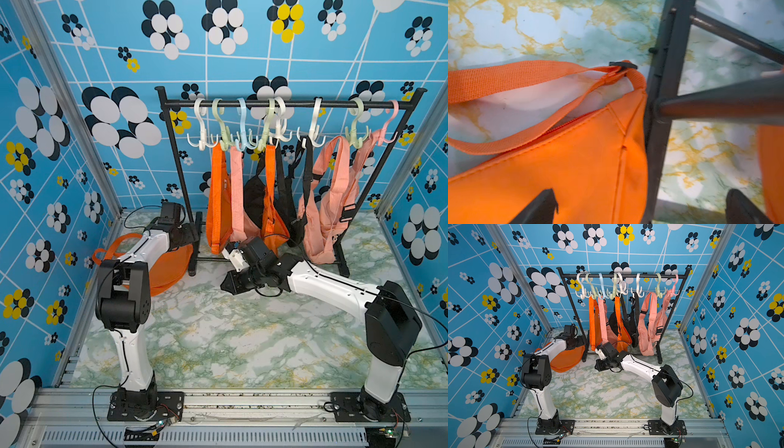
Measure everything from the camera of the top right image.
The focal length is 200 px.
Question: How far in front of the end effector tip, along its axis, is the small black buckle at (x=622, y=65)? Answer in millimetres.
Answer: 103 millimetres ahead.

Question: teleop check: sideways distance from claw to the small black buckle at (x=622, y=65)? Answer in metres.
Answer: 0.012 metres left.

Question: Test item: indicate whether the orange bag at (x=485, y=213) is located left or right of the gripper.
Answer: It's left for the orange bag at (x=485, y=213).

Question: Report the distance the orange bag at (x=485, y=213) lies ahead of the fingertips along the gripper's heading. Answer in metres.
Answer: Roughly 0.019 metres.

